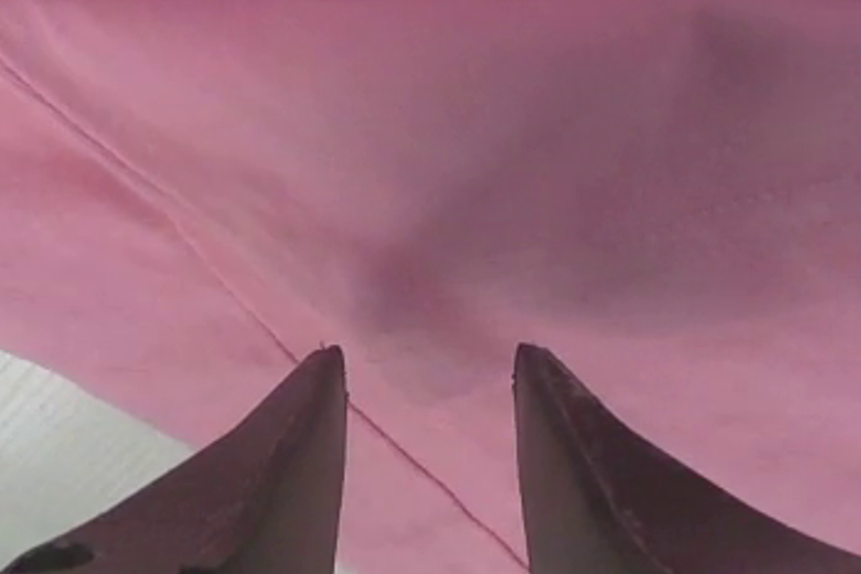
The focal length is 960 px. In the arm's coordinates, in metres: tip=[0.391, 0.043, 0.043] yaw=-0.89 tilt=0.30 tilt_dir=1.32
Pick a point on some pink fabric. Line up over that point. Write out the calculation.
Pink fabric: at (719, 25)
Where the gripper would land: (439, 283)
Gap right in the image ≈ 0.039 m
Gap up in the image ≈ 0.048 m
Image right, in the arm's axes = (cos(yaw), sin(yaw)) = (cos(-0.89), sin(-0.89)) = (0.629, -0.777)
Image up, in the arm's axes = (-sin(yaw), cos(yaw)) = (0.777, 0.629)
Move = gap right × image right + gap up × image up = 0.039 × (0.629, -0.777) + 0.048 × (0.777, 0.629) = (0.062, 0.000) m
New position = tip + move = (0.391, 0.043) + (0.062, 0.000) = (0.453, 0.043) m
Length of the move = √(0.062² + 0.000²) = 0.062 m
Lined up before moving (within 0.02 m)? 0.062 ≥ 0.02, so no
